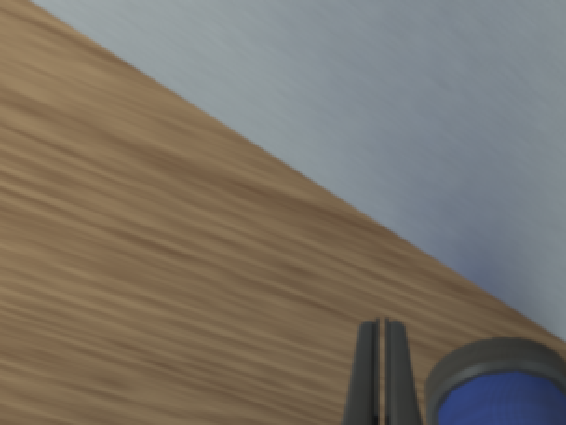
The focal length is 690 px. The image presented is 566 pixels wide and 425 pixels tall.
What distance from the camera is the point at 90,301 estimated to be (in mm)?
396

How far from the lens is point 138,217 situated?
0.358m

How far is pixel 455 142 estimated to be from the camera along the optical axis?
0.314 m

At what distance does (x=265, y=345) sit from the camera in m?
0.405

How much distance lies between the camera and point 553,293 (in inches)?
14.23

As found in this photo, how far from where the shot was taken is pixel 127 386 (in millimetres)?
435

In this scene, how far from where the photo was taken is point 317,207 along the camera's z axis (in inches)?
13.54

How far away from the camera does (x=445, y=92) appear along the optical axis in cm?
29.9

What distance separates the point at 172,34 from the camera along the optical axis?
0.978 ft
